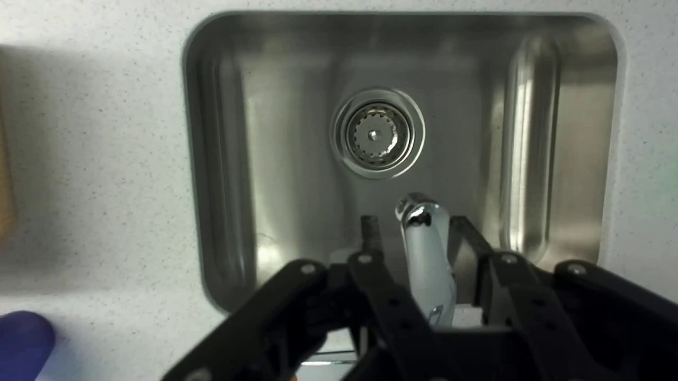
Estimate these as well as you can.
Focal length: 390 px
distance between point <263, 151> and the steel sink @ <217, 159>:
57 millimeters.
measured depth of point <642, 161>:
360 millimeters.
point-to-point distance point <218, 205>–point <642, 161>:
433 millimeters.
point <336, 80> observed depth:
471 millimeters.
camera range to the steel sink @ <217, 159>:
444 millimeters.
